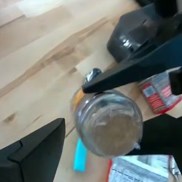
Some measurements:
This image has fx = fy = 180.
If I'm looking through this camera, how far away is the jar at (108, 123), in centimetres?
9.0 cm
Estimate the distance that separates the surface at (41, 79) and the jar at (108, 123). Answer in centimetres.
25.8 cm
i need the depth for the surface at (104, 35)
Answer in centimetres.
42.7 cm
